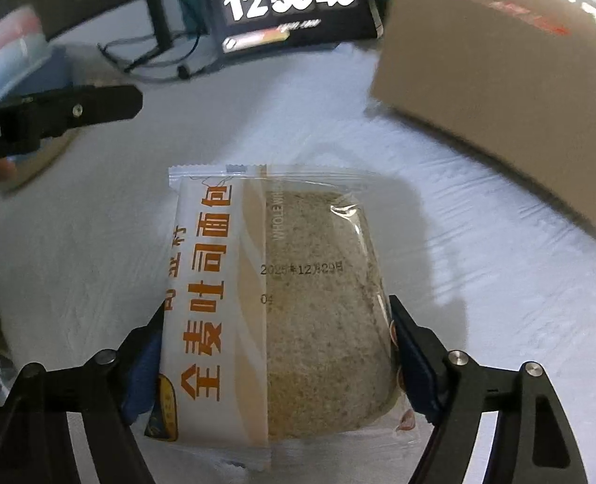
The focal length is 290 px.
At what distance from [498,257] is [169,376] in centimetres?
18.6

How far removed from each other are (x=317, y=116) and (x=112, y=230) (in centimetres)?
19.7

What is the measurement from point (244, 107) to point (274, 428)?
0.881 ft

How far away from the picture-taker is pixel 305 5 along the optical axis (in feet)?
1.019

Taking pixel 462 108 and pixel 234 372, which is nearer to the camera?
pixel 234 372

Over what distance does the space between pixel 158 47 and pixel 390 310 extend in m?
0.590

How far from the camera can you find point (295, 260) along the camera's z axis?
104 millimetres

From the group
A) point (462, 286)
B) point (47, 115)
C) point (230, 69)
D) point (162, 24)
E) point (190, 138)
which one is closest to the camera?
point (47, 115)

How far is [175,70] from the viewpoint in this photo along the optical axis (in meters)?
0.346

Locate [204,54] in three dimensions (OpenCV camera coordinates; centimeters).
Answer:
(-14.4, -29.3, 37.0)

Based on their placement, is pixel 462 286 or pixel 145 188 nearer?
pixel 462 286

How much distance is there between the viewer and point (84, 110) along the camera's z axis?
9.3cm

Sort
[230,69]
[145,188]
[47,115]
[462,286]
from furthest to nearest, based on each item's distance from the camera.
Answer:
[230,69] > [145,188] > [462,286] > [47,115]

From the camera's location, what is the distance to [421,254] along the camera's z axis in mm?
160

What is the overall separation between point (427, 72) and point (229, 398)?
22.6 centimetres

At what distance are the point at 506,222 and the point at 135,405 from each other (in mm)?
227

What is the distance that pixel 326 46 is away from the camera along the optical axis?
0.345 meters

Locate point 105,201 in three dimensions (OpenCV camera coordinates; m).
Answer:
(-0.155, -0.031, 0.197)

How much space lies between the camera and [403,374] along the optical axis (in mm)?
85

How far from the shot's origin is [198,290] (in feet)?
0.295

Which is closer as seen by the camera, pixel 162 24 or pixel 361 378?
pixel 361 378

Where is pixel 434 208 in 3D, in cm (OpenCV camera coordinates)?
(9.2, -2.1, 17.9)

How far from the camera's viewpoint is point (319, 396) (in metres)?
0.080
